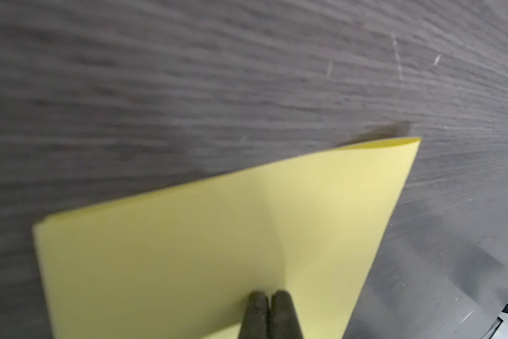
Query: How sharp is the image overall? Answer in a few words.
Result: Somewhat soft and blurry
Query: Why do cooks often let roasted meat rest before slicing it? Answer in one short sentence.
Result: Resting helps the meat keep more of its juices when it is cut.
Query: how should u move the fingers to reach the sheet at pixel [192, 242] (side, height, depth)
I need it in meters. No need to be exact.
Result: left by 0.01, up by 0.04, back by 0.01
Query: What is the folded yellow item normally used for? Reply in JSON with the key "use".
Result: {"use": "writing or drawing on"}
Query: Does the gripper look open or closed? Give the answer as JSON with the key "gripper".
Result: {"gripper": "closed"}
